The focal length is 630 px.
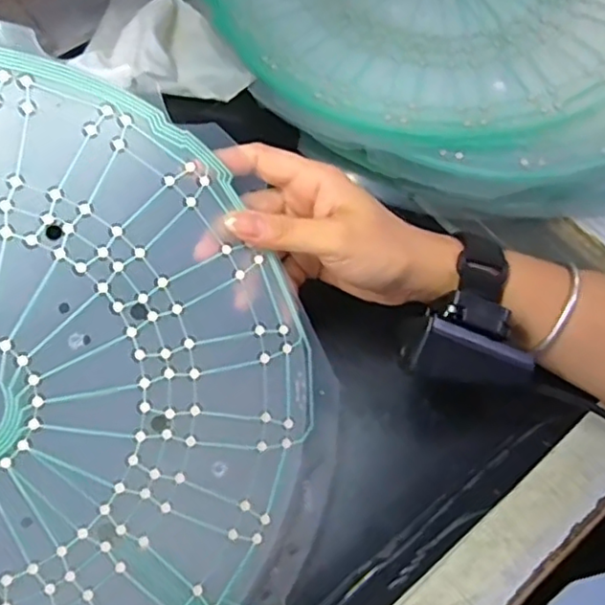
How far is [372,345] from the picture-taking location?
40.3cm

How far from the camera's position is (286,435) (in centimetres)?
35.0

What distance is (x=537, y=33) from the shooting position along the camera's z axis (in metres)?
0.43

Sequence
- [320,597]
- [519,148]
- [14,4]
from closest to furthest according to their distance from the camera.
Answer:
[320,597] < [519,148] < [14,4]

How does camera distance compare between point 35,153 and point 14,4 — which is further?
point 14,4

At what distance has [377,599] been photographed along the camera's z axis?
35.2cm

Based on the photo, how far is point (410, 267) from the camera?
1.124 feet

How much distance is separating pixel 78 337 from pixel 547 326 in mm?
254

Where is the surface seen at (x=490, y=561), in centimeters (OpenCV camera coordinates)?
(10.4, 14.2, 35.7)

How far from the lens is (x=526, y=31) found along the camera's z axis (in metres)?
0.43

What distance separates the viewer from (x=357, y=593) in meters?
0.35

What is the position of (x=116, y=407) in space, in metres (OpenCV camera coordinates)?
(-0.096, 0.053, 0.329)

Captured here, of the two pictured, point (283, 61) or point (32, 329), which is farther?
point (283, 61)

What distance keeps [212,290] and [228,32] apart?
0.23 m

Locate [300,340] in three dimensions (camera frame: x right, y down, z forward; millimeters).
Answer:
(-1, 20, 351)

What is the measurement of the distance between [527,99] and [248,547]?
0.32 m

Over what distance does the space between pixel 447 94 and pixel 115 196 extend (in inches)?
9.11

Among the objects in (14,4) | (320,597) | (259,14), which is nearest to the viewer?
(320,597)

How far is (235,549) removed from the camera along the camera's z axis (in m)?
0.34

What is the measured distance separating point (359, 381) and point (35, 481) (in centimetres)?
18.8

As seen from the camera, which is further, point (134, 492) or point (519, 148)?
point (519, 148)

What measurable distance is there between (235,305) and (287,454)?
0.282 feet

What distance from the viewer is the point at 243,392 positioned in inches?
13.56
